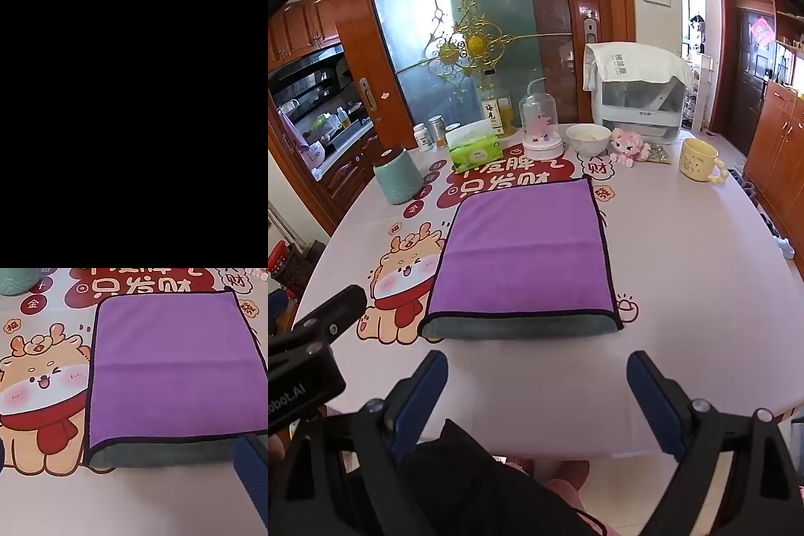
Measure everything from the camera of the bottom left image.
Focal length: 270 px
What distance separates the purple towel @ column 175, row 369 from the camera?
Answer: 16.5 inches.
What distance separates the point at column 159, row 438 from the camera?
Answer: 13.5 inches.
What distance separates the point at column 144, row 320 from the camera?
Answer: 18.5 inches.
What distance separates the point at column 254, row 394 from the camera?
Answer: 15.7 inches.
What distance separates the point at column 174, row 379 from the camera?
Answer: 16.1 inches.
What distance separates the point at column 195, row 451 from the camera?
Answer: 13.3 inches.
